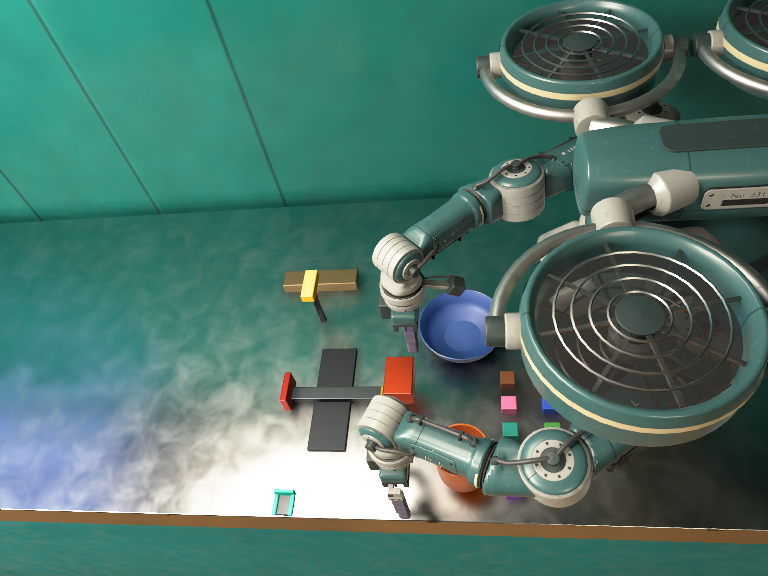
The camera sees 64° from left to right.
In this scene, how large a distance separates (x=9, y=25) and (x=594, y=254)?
1187mm

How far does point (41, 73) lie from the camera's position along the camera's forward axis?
1.281 metres

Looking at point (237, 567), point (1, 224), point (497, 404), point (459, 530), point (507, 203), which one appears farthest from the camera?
point (1, 224)

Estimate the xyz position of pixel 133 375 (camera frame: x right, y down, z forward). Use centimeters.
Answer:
(-51.1, 17.9, 125.6)

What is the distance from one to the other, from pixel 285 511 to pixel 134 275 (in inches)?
27.81

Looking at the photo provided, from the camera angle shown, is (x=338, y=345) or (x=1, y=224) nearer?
(x=338, y=345)

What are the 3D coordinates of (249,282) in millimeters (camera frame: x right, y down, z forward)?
(-298, -12, 1365)

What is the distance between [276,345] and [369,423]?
505mm

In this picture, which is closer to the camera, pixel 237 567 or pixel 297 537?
pixel 297 537

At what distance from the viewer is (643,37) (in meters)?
0.947

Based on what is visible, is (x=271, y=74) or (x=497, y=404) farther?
(x=271, y=74)

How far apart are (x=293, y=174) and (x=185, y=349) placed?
476 millimetres

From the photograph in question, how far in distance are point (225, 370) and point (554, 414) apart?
636 mm

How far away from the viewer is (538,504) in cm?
98.1

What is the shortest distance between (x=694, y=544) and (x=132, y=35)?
140.3 centimetres

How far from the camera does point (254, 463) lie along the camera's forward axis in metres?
1.097

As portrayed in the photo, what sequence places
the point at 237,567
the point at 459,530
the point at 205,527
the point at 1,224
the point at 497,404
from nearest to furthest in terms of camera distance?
the point at 459,530, the point at 497,404, the point at 205,527, the point at 237,567, the point at 1,224

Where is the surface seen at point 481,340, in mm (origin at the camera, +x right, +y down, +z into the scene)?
(186, 100, 1174)

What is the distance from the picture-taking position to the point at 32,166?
149.5cm

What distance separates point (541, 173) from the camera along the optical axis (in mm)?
913

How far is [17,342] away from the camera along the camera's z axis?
1.359 metres

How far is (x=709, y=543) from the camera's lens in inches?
42.13

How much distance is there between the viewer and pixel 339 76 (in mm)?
1235
